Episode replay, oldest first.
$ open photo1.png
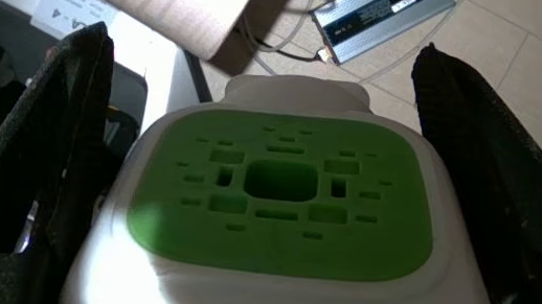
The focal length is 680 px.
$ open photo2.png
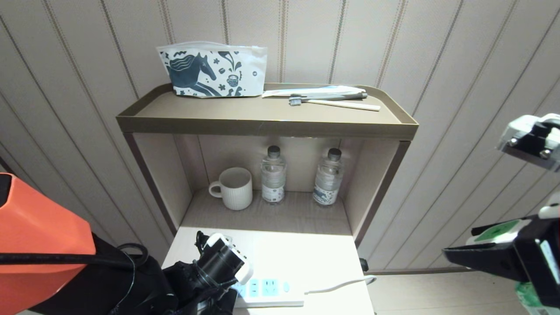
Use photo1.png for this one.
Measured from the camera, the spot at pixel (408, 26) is 110 centimetres away.
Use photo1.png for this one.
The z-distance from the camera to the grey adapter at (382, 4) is 109 centimetres.
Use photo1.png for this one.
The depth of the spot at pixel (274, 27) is 111 centimetres.
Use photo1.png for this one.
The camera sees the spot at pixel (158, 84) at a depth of 86 centimetres.
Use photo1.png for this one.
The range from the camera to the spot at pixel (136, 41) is 85 centimetres.
